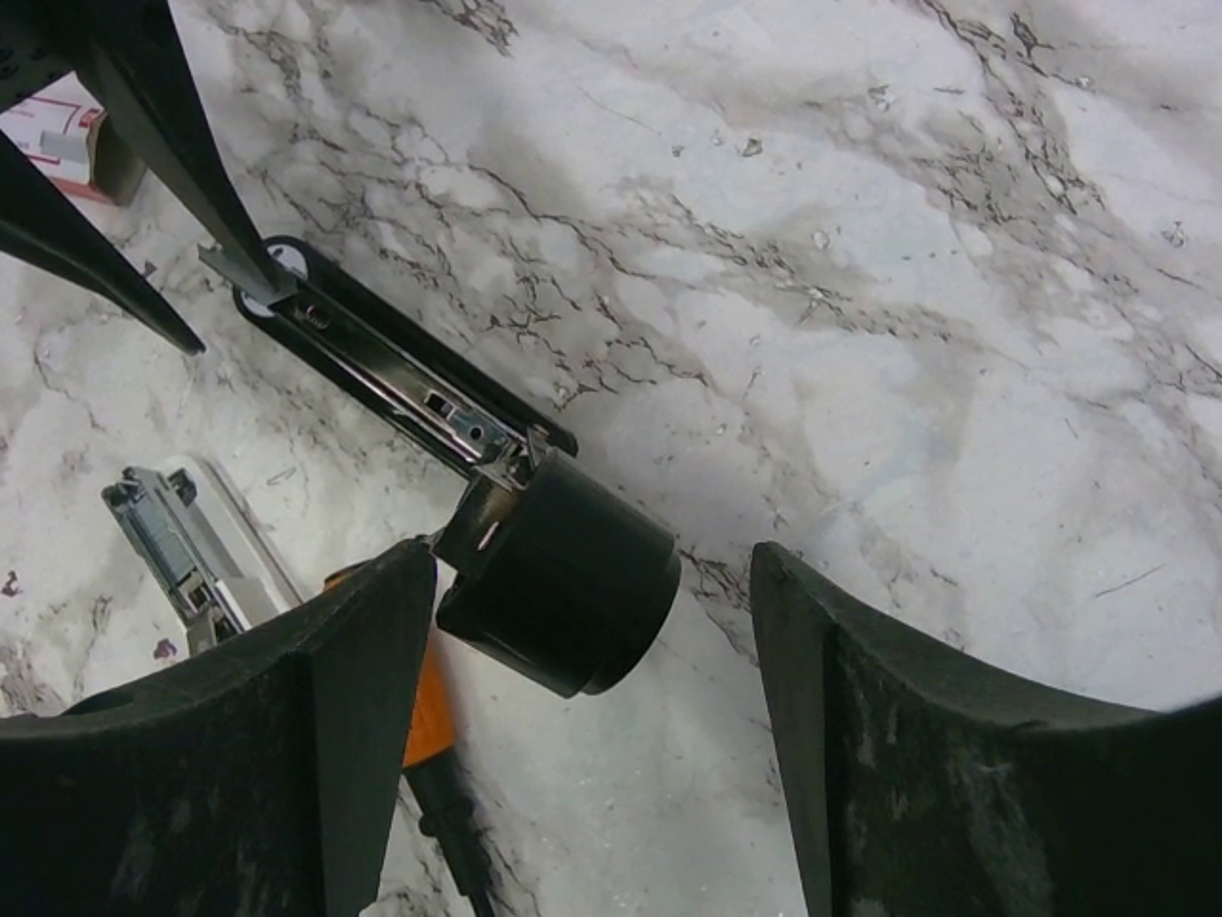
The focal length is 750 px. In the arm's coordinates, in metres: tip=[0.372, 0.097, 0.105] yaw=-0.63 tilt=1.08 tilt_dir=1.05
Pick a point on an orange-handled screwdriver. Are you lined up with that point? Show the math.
Orange-handled screwdriver: pixel (430, 763)
Where the gripper would land if lowered vertically: (658, 581)
Gap right in the image ~ -0.070 m
Gap up in the image ~ -0.055 m
Image right, in the arm's axes = (cos(yaw), sin(yaw)) = (cos(-0.63), sin(-0.63)) = (0.808, -0.589)
Image up, in the arm's axes = (-sin(yaw), cos(yaw)) = (0.589, 0.808)
Move = gap right * image right + gap up * image up = -0.070 * (0.808, -0.589) + (-0.055) * (0.589, 0.808) = (-0.089, -0.003) m
New position = tip + move = (0.372, 0.097) + (-0.089, -0.003) = (0.283, 0.094) m
Distance to move = sqrt((-0.089)**2 + (-0.003)**2) = 0.089 m
Lined up (within 0.02 m)? 0.089 >= 0.02, so no
